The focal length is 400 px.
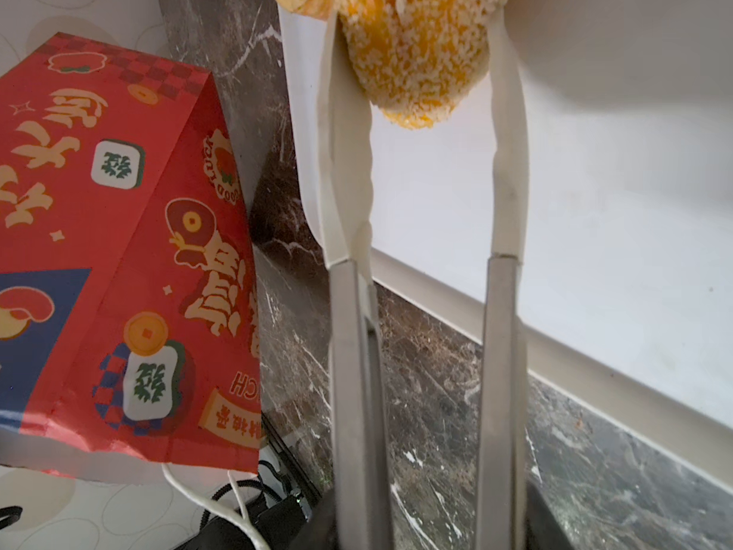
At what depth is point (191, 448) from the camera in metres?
0.29

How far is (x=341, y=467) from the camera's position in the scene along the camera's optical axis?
0.248ft

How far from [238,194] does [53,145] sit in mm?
130

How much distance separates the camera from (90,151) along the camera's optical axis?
0.31 m

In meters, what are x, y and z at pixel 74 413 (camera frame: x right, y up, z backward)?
(-0.155, -0.071, -0.249)

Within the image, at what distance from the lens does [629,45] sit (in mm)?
109

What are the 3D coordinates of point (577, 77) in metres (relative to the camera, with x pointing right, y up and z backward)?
(0.071, 0.062, -0.124)

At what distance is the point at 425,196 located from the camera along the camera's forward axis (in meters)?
0.21

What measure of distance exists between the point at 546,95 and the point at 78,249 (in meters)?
0.28

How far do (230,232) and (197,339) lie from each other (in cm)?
9.6

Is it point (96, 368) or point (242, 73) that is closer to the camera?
point (96, 368)

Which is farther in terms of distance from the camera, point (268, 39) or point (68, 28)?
point (68, 28)

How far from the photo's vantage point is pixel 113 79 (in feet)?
1.16

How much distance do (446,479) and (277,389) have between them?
37.3 cm

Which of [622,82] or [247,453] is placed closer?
[622,82]

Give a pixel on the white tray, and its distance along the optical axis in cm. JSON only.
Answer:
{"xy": [729, 234], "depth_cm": 9.8}

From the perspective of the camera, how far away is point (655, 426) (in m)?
0.12

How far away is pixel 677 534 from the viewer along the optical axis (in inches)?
5.30
